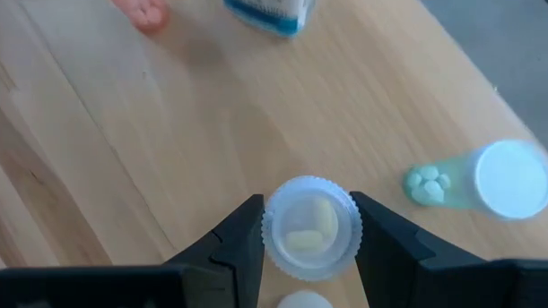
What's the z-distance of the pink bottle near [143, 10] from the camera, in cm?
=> I'd estimate 16.5 centimeters.
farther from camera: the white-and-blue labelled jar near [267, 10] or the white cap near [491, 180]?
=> The more distant is the white-and-blue labelled jar.
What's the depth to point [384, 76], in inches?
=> Point [384, 76] sits about 6.5 inches away.
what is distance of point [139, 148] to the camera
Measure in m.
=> Estimated at 0.161 meters.
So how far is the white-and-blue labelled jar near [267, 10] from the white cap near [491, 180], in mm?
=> Somewhere around 121 millimeters.
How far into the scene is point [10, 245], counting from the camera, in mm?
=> 298 millimeters or so.
